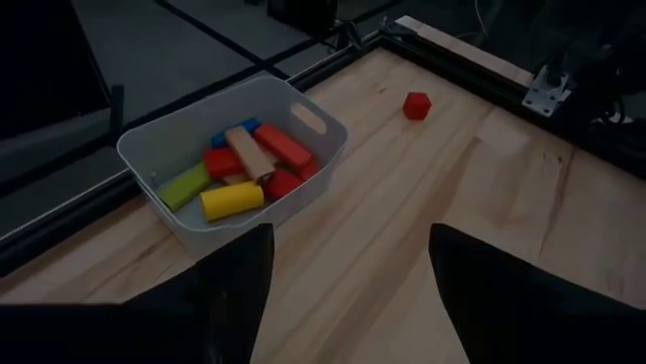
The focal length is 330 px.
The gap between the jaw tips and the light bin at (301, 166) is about 27.0cm.
